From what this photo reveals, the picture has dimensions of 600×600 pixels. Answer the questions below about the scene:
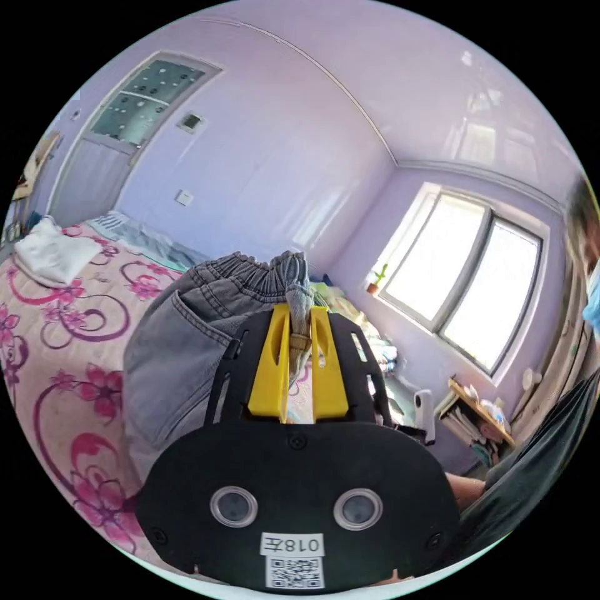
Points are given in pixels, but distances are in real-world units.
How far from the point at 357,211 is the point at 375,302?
4.806 ft

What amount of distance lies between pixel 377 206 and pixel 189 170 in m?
2.643

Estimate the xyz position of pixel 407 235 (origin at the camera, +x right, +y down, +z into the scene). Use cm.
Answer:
(144.8, -96.1, 206.7)

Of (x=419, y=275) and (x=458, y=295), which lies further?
(x=419, y=275)

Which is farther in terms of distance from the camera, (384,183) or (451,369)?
(384,183)

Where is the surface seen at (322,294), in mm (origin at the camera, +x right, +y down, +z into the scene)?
(221, -115, 1963)

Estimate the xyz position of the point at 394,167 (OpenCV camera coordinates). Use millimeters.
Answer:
(1613, -2410, 2275)

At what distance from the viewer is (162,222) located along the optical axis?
4.371 feet

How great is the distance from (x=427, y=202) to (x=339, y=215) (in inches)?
53.89

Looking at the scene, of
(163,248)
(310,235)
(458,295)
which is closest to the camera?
(163,248)

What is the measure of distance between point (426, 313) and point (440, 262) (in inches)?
25.60

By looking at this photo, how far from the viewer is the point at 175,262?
1.093 metres

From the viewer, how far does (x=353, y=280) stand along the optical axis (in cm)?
239.5

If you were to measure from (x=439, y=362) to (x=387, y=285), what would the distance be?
113.5 cm

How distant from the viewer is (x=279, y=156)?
5.108ft

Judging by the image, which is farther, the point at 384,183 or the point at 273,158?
the point at 384,183

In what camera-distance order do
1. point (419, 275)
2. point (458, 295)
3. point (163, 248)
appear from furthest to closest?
1. point (419, 275)
2. point (458, 295)
3. point (163, 248)

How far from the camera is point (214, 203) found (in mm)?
1529

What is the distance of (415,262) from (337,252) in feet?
3.870

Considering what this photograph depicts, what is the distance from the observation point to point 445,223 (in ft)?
5.543

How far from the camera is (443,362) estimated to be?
1.368 metres

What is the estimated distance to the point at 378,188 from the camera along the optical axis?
237.2 centimetres

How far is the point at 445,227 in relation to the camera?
1.679m
